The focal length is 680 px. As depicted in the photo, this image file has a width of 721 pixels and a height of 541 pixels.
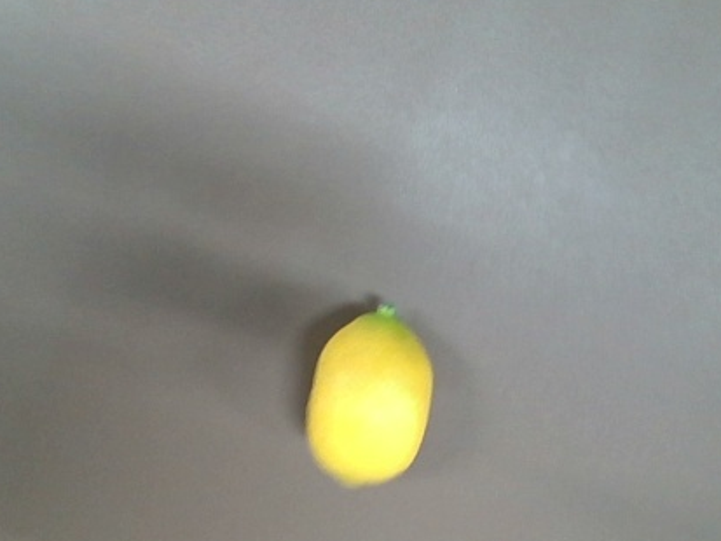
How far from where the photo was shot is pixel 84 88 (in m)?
0.34

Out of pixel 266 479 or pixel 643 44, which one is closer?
pixel 643 44

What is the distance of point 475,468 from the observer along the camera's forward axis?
1.234 ft

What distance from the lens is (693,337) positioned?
36.3 centimetres

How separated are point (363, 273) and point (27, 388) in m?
0.20

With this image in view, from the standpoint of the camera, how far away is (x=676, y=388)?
36.7cm

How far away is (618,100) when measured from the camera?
1.128ft

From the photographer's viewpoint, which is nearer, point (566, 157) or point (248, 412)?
point (566, 157)

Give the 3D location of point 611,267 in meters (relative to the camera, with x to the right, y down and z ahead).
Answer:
(0.130, -0.001, 0.357)

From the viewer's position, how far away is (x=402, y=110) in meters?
0.34

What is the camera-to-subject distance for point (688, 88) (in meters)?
0.34

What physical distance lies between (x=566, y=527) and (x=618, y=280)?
145mm

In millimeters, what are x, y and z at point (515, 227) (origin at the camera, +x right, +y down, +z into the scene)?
(80, -22, 354)

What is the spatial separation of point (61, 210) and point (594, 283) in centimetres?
28.4

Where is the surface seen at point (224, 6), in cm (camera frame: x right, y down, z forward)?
(-6.7, -12.9, 33.8)

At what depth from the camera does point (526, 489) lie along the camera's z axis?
37.8 cm

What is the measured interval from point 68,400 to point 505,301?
0.25 meters

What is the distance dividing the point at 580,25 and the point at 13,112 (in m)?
0.29

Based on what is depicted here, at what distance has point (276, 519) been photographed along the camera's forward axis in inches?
15.04

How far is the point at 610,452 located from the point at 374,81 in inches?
9.34
